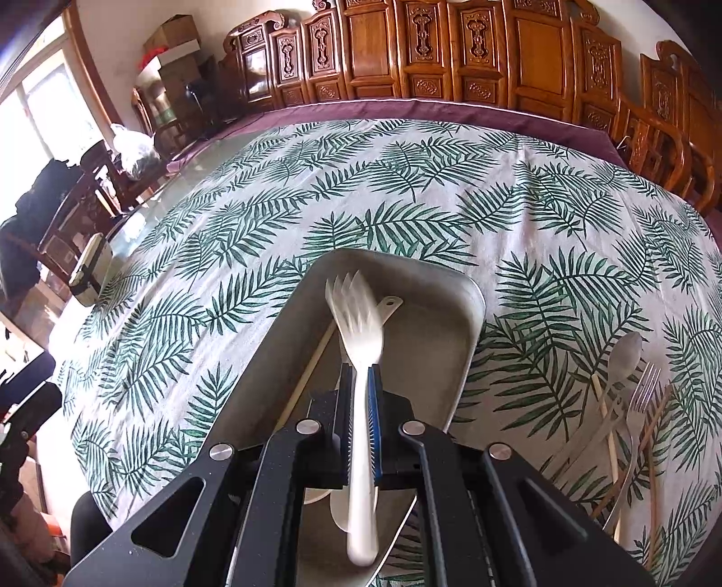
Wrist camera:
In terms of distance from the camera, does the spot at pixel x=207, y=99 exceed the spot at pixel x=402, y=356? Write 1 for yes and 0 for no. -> 1
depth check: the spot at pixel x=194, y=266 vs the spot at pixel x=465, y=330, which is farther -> The spot at pixel x=194, y=266 is the more distant one.
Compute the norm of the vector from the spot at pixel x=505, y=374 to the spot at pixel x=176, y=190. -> I get 728 millimetres.
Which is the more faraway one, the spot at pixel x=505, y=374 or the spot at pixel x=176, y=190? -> the spot at pixel x=176, y=190
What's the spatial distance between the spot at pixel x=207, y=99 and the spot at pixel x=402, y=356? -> About 1809 millimetres.
